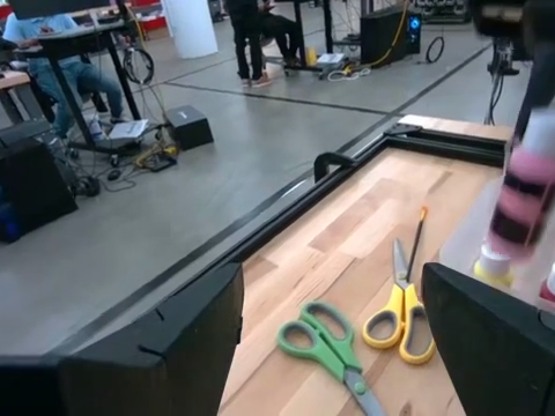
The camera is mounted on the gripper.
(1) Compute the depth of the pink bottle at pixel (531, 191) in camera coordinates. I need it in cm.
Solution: That's 22.2 centimetres.
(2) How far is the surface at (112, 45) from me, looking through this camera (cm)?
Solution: About 311.9 centimetres.
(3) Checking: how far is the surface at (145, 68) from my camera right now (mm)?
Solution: It's 3447 millimetres away.
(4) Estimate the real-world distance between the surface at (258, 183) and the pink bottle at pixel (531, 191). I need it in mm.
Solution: 2478 millimetres
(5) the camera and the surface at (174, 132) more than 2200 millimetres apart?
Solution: Yep.
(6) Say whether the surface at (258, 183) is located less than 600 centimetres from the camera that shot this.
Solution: Yep.
